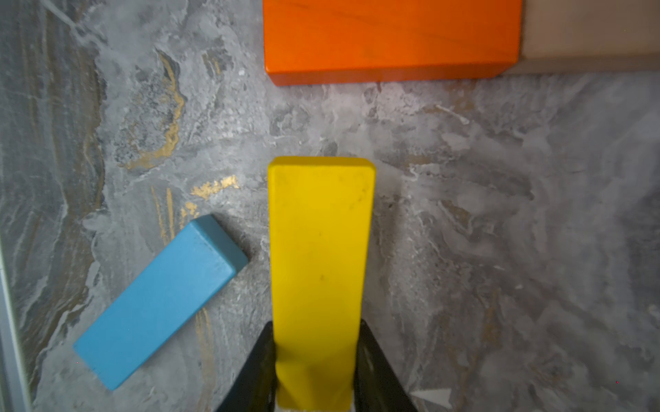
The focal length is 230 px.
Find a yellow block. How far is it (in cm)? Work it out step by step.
Location: (320, 231)
Endpoints: (271, 283), (363, 285)
Size in pixels = √((363 − 271)² + (285 − 283)²) = 92 px
Real size ≈ 2.9 cm
Depth = focal length × real size / size in pixels = 230 × 2.9 / 92 = 7.2 cm
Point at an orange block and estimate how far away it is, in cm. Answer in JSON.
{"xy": [388, 35], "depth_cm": 8.2}
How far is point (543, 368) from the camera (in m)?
0.10
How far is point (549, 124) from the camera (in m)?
0.09
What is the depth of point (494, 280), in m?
0.10
